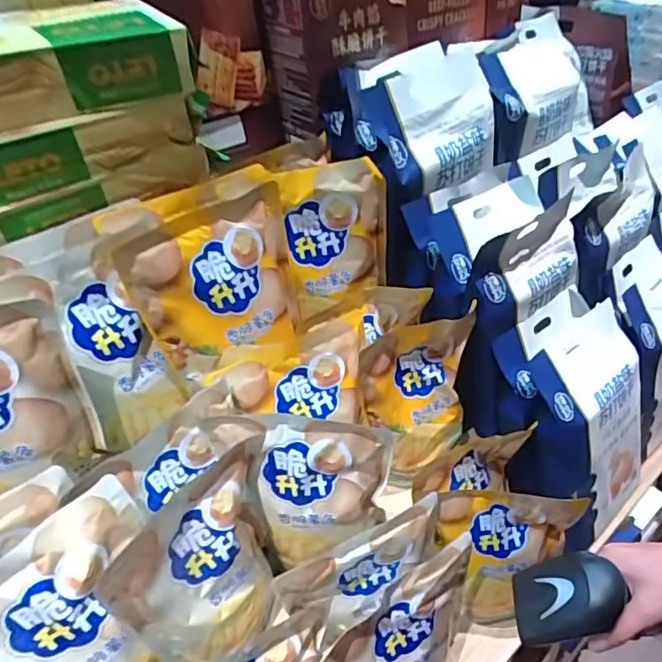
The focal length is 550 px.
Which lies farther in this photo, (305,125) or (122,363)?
(305,125)

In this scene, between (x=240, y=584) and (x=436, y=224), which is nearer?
(x=240, y=584)

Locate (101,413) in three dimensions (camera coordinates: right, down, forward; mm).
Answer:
(-242, 93, 642)

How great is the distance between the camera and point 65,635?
0.526 m

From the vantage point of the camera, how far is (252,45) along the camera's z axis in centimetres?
84.0

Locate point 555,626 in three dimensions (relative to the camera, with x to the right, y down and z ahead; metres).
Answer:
(0.188, 0.247, 0.415)

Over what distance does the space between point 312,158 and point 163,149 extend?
0.197m

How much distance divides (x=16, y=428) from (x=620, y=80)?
118.0 cm

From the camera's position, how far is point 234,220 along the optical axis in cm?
66.6

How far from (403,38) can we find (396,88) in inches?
7.53

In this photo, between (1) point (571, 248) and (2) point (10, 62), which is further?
(1) point (571, 248)

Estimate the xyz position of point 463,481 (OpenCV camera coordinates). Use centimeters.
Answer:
(18.2, 20.5, 71.1)

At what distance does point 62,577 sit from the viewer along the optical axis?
51.9cm

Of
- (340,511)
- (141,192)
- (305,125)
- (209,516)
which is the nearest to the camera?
(209,516)

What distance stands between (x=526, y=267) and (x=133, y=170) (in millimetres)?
496

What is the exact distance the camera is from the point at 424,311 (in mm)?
791

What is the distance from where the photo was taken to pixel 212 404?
0.636 metres

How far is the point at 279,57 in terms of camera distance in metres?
0.852

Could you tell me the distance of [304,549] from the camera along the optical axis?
667 millimetres

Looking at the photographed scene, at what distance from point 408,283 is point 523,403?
0.768ft

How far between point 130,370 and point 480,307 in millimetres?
430

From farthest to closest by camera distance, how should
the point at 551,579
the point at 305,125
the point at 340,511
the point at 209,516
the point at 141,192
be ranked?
1. the point at 305,125
2. the point at 141,192
3. the point at 340,511
4. the point at 209,516
5. the point at 551,579

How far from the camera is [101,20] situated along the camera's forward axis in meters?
0.637
